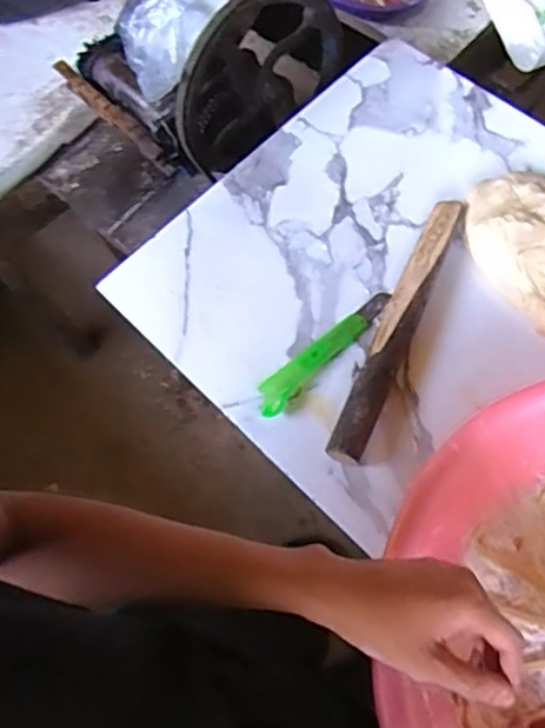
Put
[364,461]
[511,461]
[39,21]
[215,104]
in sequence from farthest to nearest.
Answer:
[39,21], [215,104], [364,461], [511,461]

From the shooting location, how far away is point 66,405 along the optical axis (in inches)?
66.16

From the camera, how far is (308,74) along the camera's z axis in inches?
42.62

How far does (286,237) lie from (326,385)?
186 mm

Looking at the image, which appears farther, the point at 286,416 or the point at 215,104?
the point at 215,104

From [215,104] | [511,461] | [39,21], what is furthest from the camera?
[39,21]

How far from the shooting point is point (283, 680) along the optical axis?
1.727 ft

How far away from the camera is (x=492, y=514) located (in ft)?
1.89

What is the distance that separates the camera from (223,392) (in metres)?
0.70

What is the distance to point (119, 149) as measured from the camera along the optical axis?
3.738 feet

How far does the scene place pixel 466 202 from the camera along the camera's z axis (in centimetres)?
71.3

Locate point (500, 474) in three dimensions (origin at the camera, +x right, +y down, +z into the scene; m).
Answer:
(0.196, 0.094, 0.558)

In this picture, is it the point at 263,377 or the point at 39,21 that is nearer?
the point at 263,377

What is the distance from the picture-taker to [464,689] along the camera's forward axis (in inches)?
16.62

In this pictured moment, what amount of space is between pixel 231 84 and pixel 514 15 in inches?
20.27

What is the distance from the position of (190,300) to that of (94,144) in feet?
1.75

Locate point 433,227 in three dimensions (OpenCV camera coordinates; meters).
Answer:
(0.174, -0.144, 0.703)

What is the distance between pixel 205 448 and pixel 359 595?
118.4 cm

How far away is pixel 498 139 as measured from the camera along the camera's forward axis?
0.76 metres

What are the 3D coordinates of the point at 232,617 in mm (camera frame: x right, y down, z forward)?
(-26, 188, 514)

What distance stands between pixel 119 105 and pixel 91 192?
24.5 cm

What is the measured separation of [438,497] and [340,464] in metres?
0.14

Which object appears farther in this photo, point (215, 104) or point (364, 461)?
point (215, 104)
